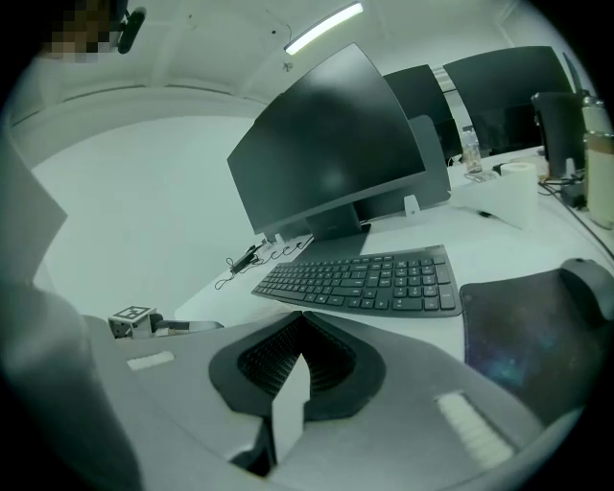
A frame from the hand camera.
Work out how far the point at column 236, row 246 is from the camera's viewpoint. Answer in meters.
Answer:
approx. 1.362 m
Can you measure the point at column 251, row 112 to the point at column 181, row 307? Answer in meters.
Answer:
approx. 2.796 m
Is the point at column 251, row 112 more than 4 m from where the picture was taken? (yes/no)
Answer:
no
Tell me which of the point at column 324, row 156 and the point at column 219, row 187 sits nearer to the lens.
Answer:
the point at column 324, row 156
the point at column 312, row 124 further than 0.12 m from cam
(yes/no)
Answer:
yes
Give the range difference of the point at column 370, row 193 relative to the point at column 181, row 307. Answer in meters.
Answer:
approx. -0.279 m
